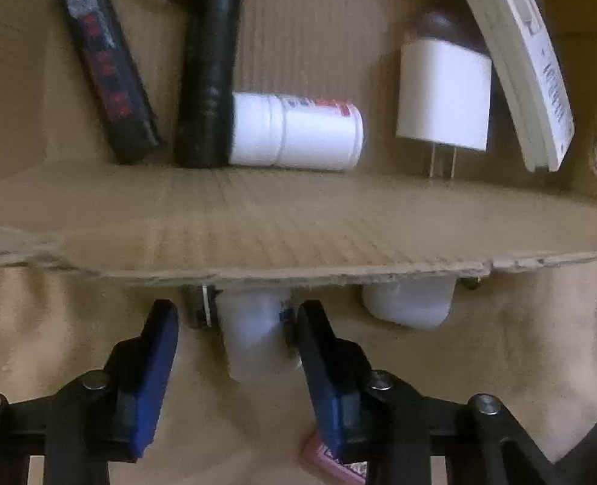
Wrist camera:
sensor-to-surface at x=253, y=40 distance:
5.1 inches
the white charger at x=444, y=96 / the black flashlight at x=211, y=53 distance:
3.6 inches
the white charger at x=444, y=96 camera distance:
5.2 inches
depth of the flat black stick at x=108, y=65:
4.3 inches
camera-to-small white bottle at x=253, y=338 distance:
4.5 inches
range delta the white remote at x=508, y=35 minus the open cardboard box at x=253, y=235:
2.3 inches
the black flashlight at x=211, y=53 distance to camera:
4.5 inches
nearest to cam (the surface at x=190, y=196|the white pill bottle at x=296, y=132):
The surface at x=190, y=196
